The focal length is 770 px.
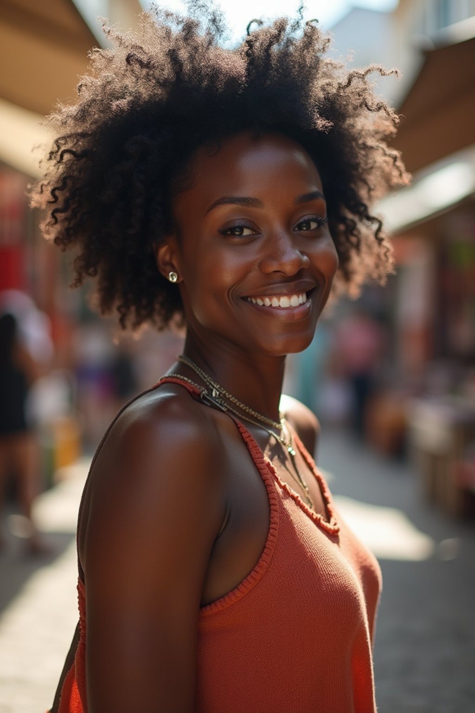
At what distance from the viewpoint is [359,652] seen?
1.61m

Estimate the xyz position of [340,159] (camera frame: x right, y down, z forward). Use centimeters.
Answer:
(29, -56, 219)

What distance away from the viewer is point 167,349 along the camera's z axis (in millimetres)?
13867

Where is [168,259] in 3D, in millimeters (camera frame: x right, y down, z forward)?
(-165, -233, 1841)

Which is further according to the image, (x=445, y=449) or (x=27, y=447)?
(x=445, y=449)

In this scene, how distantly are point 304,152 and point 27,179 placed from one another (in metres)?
7.81

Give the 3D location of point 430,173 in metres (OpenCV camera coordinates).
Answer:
(2.59, -2.45, 10.30)

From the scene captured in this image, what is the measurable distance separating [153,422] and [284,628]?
46 centimetres

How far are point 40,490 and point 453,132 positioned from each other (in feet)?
17.2

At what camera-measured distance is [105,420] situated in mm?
12055

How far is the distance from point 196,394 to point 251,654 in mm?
510

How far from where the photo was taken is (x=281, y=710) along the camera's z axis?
4.80 feet

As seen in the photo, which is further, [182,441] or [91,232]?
[91,232]

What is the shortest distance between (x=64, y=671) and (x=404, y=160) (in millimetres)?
4439

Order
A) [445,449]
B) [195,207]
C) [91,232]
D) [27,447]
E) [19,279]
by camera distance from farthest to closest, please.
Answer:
[19,279]
[445,449]
[27,447]
[91,232]
[195,207]

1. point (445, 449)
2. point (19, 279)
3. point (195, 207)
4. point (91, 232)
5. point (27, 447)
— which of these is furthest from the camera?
point (19, 279)

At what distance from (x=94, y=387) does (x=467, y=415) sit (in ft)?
21.2

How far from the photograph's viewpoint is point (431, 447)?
25.8ft

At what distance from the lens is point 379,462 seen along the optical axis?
10.6 m

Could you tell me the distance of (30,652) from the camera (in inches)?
157

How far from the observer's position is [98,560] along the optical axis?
1278 millimetres

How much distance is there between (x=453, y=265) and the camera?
11.2m

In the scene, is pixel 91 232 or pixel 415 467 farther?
pixel 415 467
